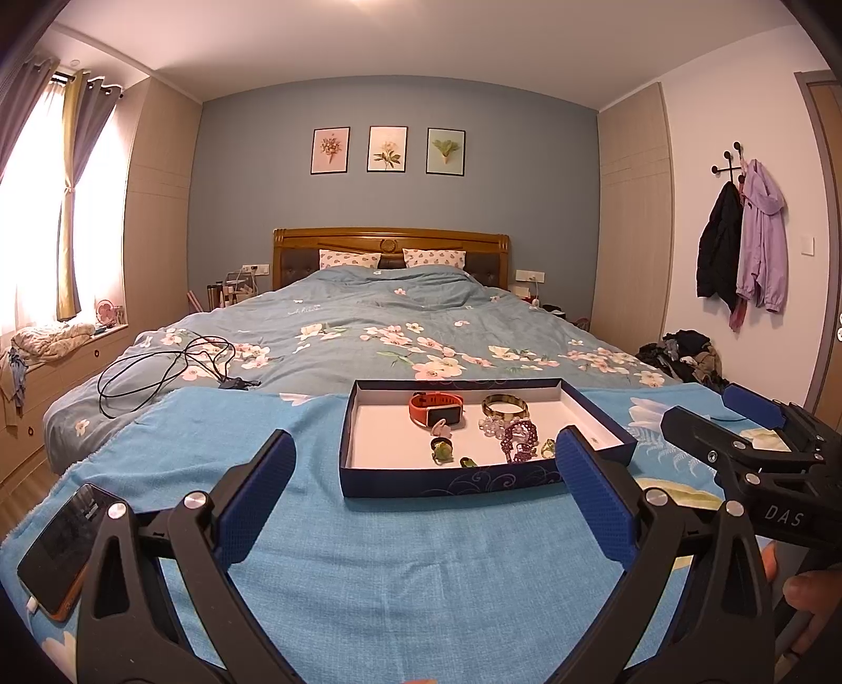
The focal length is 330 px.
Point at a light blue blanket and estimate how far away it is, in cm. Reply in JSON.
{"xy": [460, 590], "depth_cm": 16.2}
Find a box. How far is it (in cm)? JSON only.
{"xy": [384, 452], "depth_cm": 31.4}
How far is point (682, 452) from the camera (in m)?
0.29
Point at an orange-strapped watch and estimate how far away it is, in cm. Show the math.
Position in the image: (445, 409)
Edges: (409, 411), (462, 408)
Size in pixels = √((462 - 409)² + (411 - 408)²) = 53 px
True size ≈ 6.2 cm
Depth = focal length × true size / size in pixels = 330 × 6.2 / 53 = 38.6 cm
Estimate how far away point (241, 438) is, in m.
0.30
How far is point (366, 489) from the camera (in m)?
0.24
